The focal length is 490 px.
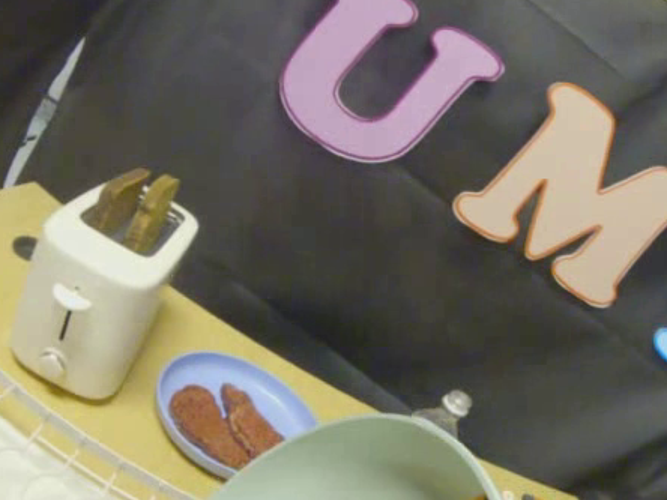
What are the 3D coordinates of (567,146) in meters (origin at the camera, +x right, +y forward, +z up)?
(0.360, 0.714, 0.202)

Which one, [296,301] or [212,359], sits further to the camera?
[296,301]

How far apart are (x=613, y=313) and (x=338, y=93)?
2.085ft

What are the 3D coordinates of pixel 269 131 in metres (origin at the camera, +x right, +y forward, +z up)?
(-0.117, 0.797, 0.221)

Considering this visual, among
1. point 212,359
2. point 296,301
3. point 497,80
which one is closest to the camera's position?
point 212,359

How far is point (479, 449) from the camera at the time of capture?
828mm

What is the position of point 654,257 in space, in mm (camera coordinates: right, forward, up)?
(543, 716, -4)

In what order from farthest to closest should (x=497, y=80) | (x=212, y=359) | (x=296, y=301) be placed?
(x=296, y=301) → (x=497, y=80) → (x=212, y=359)

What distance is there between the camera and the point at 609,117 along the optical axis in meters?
0.69

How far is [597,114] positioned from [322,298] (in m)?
0.57

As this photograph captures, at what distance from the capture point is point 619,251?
2.380ft

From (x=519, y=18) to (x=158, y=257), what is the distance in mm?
669

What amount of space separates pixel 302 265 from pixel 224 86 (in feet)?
1.24

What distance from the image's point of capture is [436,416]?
0.51m

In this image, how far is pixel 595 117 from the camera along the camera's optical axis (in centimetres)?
69.8

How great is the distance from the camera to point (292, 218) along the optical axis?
2.670 ft

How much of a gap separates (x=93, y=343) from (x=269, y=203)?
444 mm

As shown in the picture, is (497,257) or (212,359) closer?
(212,359)

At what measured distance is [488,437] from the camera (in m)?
0.82

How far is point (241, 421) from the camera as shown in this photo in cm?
54.8

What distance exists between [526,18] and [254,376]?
2.449 ft

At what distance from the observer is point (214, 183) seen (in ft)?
2.72

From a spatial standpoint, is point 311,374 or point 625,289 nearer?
point 625,289
